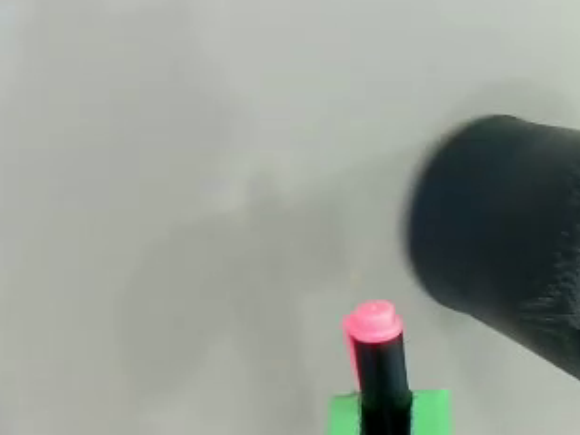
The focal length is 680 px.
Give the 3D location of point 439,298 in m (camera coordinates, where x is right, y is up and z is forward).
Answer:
(0.058, -0.031, 0.259)

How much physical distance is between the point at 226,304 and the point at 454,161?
95 millimetres

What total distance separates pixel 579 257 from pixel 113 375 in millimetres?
157

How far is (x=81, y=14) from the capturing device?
7.93 inches

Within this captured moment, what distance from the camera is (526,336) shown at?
7.93 inches

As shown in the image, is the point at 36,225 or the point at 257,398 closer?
the point at 36,225

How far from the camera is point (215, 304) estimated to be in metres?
0.236

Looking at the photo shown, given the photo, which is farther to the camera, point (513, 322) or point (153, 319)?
point (153, 319)

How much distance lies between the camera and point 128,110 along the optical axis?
213 millimetres

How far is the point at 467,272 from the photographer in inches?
8.82

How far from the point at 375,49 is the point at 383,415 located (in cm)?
13.9

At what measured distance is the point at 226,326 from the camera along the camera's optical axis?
0.239 meters

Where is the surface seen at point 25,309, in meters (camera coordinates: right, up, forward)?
(-0.088, -0.029, 0.215)

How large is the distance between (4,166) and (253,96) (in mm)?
84

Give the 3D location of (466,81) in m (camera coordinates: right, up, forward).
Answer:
(0.065, 0.052, 0.248)

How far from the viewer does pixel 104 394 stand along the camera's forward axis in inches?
9.02

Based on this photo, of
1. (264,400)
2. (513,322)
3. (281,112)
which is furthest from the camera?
(264,400)

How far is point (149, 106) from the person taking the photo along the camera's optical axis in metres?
0.215

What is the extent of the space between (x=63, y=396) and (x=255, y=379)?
70 mm

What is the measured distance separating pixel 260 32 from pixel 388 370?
12.8cm

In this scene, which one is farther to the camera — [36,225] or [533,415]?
[533,415]

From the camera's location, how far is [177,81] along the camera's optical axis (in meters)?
0.216

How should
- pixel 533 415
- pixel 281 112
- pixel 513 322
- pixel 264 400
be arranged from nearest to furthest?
pixel 513 322 → pixel 281 112 → pixel 264 400 → pixel 533 415
